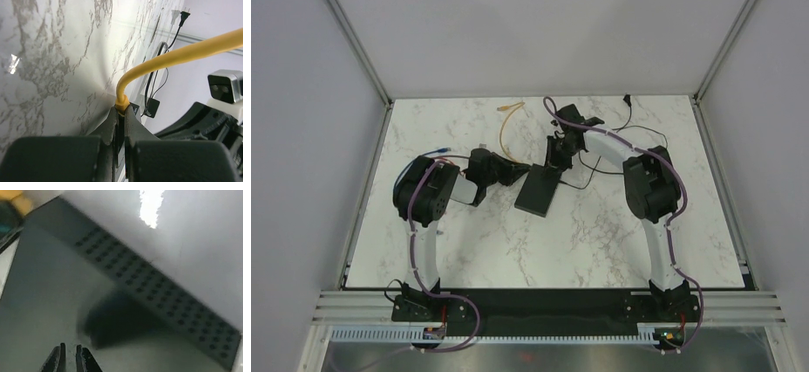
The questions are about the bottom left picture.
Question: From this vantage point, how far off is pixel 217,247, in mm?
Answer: 130 mm.

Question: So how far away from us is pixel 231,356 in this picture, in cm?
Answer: 12.8 cm.

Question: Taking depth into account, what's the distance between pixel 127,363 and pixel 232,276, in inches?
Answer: 2.2 in.

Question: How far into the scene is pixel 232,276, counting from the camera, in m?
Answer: 0.133 m.

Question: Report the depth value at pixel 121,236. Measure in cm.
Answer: 14.5 cm.

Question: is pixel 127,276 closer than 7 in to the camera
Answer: Yes.

